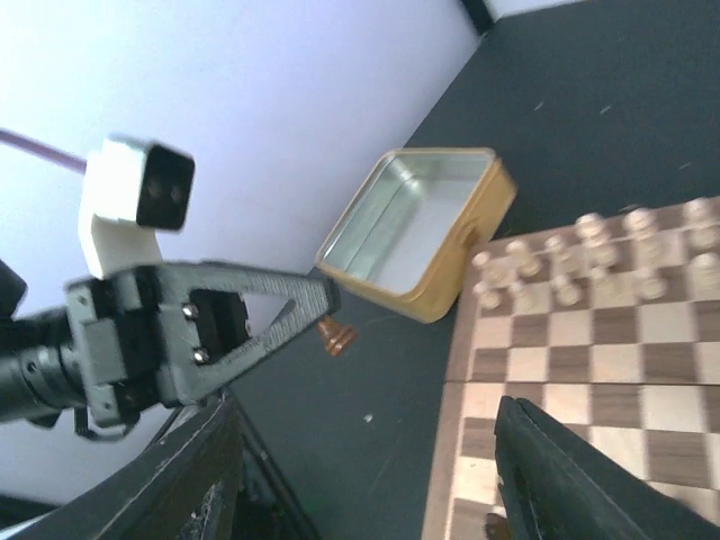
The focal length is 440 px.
Query: 240 mm forward along the gripper axis — would that still leave it short of the board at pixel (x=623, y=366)? (Y/N)
Result: N.
Query: Left/right offset of the board with respect to the end effector (mm)? Digits only. Count right as positive.
Result: 176
